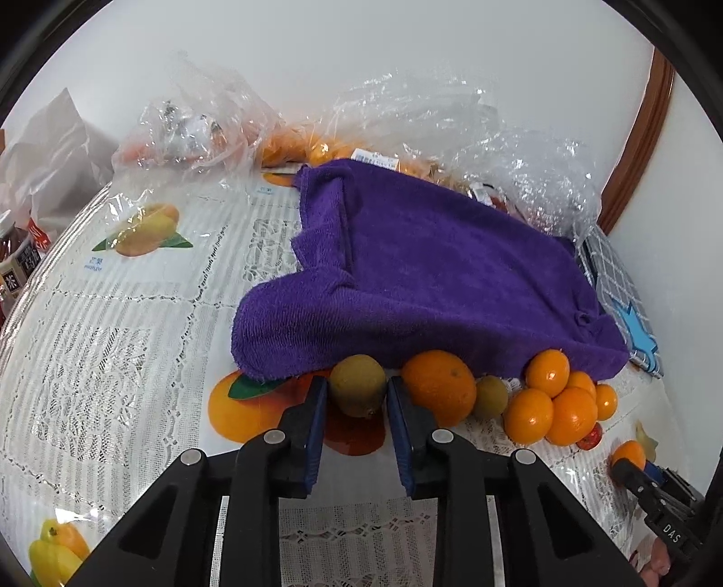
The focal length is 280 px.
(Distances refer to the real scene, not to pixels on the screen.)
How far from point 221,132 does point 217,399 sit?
24.1 cm

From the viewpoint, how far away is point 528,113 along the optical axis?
0.342m

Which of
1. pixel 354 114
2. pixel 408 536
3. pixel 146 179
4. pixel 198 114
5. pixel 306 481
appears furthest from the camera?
pixel 354 114

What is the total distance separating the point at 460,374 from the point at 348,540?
0.091 metres

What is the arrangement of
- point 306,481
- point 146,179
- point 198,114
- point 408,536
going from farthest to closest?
point 198,114
point 146,179
point 408,536
point 306,481

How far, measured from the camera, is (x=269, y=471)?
0.065 meters

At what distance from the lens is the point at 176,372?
11.3 cm

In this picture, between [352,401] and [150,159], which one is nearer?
[352,401]

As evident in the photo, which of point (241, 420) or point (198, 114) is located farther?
point (198, 114)

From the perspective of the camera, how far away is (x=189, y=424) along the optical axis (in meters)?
0.100

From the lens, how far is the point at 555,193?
0.325m

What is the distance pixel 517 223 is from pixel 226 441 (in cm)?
37.7

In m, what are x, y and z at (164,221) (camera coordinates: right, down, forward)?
(-0.154, -0.074, 0.176)

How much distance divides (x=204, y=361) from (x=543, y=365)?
0.643ft

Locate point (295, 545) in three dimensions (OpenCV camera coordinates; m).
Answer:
(-0.025, 0.093, 0.081)

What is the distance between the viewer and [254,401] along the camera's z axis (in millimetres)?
117

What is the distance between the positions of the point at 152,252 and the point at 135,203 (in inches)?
1.84

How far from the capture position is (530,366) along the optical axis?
155mm

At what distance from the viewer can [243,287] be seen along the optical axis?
0.526 ft

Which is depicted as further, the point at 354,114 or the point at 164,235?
the point at 354,114

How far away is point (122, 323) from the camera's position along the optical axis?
117 millimetres

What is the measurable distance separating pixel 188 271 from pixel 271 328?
0.084m

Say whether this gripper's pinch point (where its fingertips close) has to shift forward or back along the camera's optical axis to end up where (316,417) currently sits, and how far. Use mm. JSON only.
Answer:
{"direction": "back", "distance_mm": 40}

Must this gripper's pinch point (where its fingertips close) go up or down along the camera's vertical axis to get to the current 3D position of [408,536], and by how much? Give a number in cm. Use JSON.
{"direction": "down", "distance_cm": 6.4}

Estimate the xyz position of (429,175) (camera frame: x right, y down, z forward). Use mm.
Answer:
(95, -182, 329)

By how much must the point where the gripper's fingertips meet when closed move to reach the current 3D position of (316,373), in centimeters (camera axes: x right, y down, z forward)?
(-2.0, -0.4, 0.6)

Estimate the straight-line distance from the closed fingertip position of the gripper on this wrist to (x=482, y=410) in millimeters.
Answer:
73
